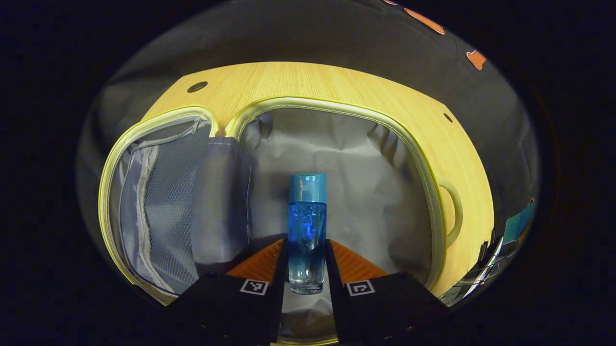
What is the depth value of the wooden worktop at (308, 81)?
~29.9 cm

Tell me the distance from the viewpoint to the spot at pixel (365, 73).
~37.4 cm

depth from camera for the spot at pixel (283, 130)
~19.1 cm

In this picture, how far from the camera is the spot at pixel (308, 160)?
~19.8 cm

